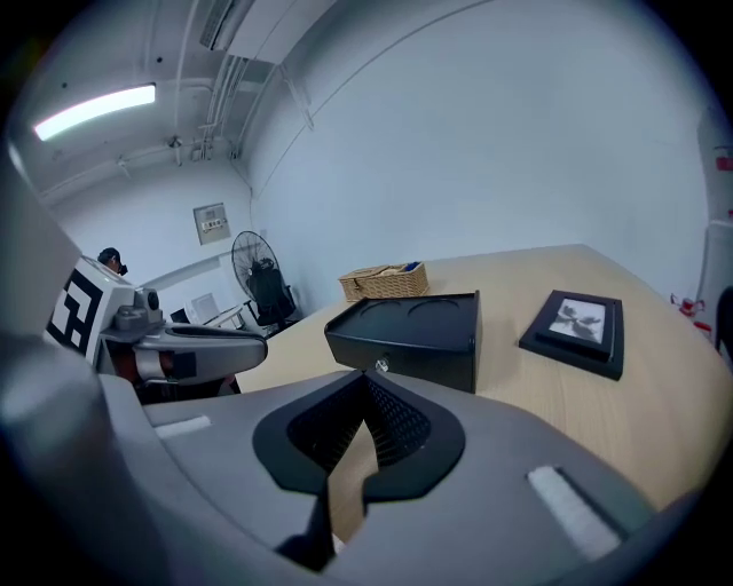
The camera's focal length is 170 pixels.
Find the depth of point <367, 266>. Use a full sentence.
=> Relative to the camera, point <367, 266> sits at a depth of 128.8cm.
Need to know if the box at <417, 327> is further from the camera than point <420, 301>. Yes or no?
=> No.
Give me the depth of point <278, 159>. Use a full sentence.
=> The image puts point <278, 159> at a depth of 149.7cm.
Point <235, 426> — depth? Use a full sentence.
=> In camera coordinates, point <235, 426> has a depth of 4.1cm.
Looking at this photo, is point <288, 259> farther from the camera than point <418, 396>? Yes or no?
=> Yes.
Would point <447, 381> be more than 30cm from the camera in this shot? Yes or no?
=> No.
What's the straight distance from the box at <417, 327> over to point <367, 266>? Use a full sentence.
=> The vector from the box at <417, 327> to point <367, 266> has a length of 107.6cm.
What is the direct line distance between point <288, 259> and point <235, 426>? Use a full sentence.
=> Point <235, 426> lies at a distance from point <288, 259> of about 225.6cm.
